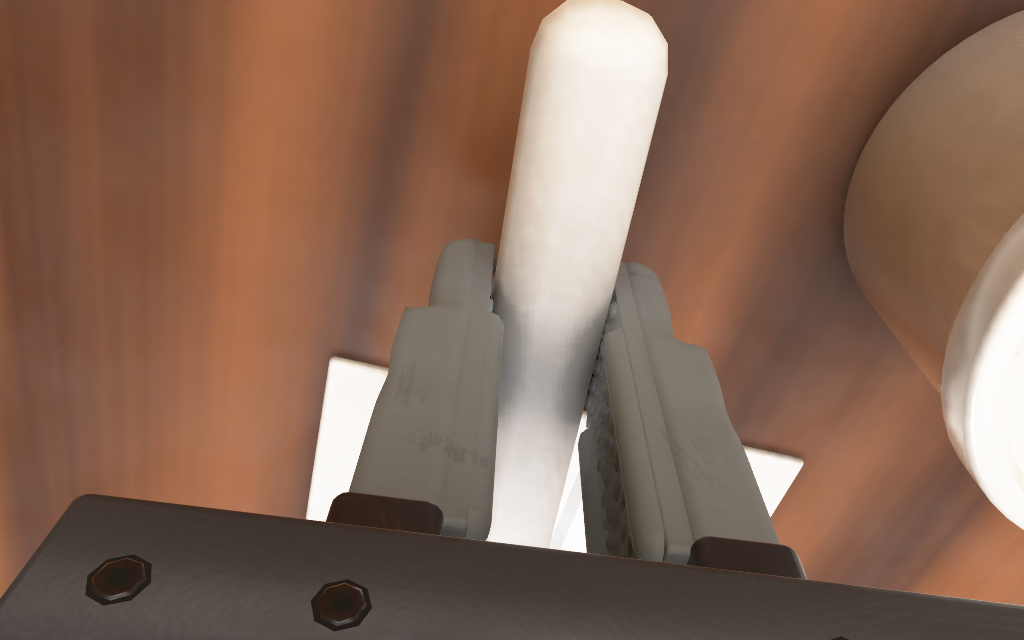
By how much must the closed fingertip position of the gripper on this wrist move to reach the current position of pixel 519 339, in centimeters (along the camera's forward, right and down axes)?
(-2.3, -0.5, 0.6)

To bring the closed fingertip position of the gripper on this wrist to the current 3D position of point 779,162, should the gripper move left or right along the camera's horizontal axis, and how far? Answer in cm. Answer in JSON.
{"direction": "right", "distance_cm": 5.6}

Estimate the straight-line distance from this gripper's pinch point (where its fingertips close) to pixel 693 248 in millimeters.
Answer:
49

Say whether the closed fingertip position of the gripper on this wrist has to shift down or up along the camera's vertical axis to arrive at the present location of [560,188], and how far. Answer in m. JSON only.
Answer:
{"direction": "up", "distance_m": 0.019}

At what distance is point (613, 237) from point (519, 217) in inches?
0.64

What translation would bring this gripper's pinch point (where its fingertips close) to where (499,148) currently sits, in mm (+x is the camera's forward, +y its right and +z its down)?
(14, -9, -37)

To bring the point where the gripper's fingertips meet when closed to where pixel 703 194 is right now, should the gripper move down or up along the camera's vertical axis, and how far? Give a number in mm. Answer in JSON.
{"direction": "up", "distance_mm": 28}

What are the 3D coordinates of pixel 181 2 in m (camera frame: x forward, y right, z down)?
(0.152, -0.070, -0.067)

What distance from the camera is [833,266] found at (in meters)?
0.181

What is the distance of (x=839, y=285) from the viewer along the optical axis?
0.184 m

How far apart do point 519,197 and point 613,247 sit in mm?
18

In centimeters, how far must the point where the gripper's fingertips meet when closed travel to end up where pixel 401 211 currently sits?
4.6

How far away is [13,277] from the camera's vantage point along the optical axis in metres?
0.188

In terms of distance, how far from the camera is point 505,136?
165 mm

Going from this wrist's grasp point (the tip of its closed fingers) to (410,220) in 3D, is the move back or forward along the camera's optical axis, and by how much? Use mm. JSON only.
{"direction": "forward", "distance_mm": 23}

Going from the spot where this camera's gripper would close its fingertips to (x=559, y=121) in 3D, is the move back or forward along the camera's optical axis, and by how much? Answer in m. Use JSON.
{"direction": "back", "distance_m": 0.043}

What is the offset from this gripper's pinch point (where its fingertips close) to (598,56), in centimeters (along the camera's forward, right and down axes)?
(-4.8, 0.6, -3.6)

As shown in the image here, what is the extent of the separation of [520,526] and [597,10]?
0.101 meters

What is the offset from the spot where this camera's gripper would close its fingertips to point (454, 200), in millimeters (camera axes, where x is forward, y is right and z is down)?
(20, -20, -26)

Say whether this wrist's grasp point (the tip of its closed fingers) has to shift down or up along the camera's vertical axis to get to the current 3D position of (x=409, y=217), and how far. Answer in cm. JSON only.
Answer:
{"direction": "up", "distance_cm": 2.3}
